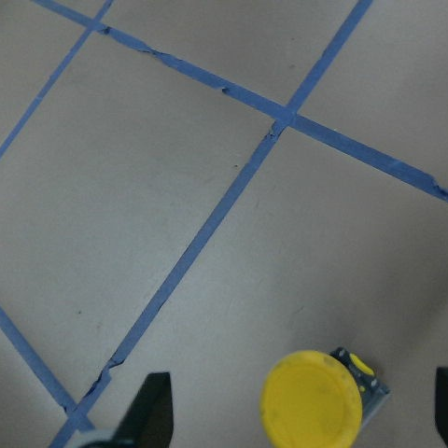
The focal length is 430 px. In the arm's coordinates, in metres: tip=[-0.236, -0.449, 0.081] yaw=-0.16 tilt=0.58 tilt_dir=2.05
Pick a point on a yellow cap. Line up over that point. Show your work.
Yellow cap: at (311, 405)
Spot straight below the gripper: (301, 383)
Offset right in the image ≈ 0.003 m
Offset up in the image ≈ -0.008 m
Image right, in the arm's axes = (cos(yaw), sin(yaw)) = (cos(-0.16), sin(-0.16)) = (0.987, -0.159)
Image up, in the arm's axes = (-sin(yaw), cos(yaw)) = (0.159, 0.987)
Move = offset right * image right + offset up * image up = 0.003 * (0.987, -0.159) + (-0.008) * (0.159, 0.987) = (0.002, -0.008) m
Target = tip + move = (-0.236, -0.449) + (0.002, -0.008) = (-0.234, -0.457) m
Length of the move = sqrt(0.002^2 + (-0.008)^2) = 0.008 m
Already lined up (within 0.02 m)? 0.008 < 0.02, so yes
